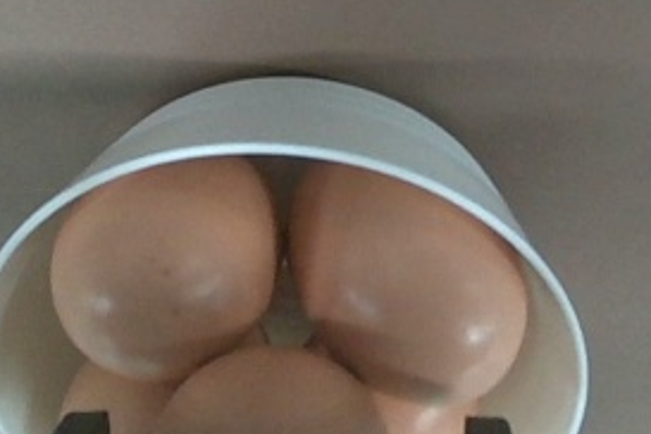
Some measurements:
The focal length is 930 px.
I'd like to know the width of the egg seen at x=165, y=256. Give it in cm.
4.0

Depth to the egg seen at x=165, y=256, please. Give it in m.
0.156

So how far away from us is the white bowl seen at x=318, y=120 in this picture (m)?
0.168

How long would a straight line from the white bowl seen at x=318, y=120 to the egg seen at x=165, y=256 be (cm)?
3.6

